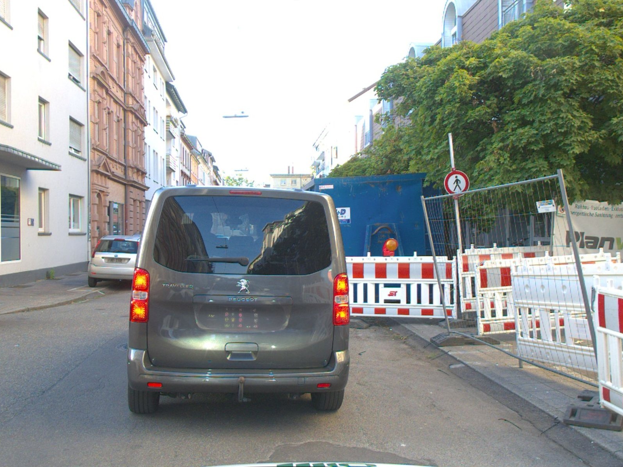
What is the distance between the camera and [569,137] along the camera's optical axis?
940 centimetres

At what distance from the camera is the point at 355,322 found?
518cm

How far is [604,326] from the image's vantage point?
201 inches

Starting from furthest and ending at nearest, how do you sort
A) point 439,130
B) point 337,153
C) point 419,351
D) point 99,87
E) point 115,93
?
point 337,153 > point 115,93 > point 99,87 > point 439,130 > point 419,351

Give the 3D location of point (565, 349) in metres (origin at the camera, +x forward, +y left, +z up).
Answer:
(6.46, -2.57, -1.12)

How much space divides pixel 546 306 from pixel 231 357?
11.9 feet

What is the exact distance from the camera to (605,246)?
1072 cm

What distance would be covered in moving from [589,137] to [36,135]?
16.5 metres

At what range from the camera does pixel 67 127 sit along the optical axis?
75.2 feet

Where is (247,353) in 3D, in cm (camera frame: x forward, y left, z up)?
(497, 50, -90)

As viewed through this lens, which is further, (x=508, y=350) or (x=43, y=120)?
(x=43, y=120)

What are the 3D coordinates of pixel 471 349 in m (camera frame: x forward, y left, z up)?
(8.28, -2.09, -1.44)

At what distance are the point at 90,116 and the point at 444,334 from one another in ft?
70.1

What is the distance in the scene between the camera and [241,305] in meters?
4.89

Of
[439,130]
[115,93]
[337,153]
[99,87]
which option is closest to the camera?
[439,130]

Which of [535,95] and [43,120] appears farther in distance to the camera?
[43,120]

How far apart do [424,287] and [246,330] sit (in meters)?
8.03

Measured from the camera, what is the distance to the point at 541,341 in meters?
6.78

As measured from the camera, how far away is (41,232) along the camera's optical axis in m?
20.6

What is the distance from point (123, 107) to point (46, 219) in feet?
41.8

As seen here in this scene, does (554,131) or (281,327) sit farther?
(554,131)

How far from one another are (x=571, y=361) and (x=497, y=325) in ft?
7.87

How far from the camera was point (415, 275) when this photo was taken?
1063cm
